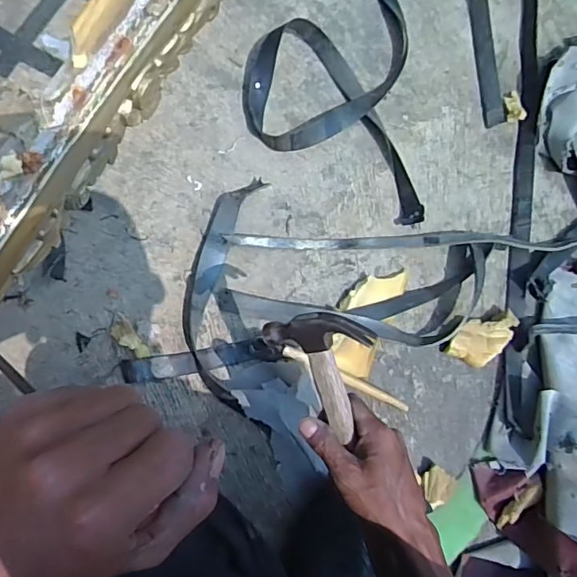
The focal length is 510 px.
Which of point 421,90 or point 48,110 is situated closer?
point 48,110

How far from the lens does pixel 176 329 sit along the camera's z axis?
0.679m

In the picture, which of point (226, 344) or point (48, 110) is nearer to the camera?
point (48, 110)

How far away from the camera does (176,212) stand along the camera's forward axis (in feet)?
2.334

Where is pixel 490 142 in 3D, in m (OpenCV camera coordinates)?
(0.307, -0.220, 0.786)

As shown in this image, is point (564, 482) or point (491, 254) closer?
point (564, 482)

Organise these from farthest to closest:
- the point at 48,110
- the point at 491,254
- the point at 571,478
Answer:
the point at 491,254 → the point at 571,478 → the point at 48,110

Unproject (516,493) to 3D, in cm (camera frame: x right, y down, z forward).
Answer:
(30.5, 27.4, 67.1)

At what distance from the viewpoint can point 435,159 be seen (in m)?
0.773

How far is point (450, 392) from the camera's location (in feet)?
2.348

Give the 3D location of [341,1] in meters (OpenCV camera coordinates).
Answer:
(0.080, -0.433, 0.789)

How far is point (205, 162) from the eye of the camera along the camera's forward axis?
0.727 meters

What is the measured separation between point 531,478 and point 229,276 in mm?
484

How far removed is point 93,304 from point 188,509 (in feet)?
1.611

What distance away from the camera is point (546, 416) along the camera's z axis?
2.189 ft

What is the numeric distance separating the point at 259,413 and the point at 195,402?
8.6 cm

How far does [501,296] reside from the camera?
0.746m

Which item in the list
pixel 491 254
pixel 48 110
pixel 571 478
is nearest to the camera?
pixel 48 110

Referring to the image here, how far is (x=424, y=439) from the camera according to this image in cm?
70.0

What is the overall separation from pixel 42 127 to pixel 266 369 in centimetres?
42.1

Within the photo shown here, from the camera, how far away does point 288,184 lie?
2.415 feet

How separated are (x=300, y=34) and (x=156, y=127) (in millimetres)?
251

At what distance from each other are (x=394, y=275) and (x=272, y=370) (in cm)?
21.7
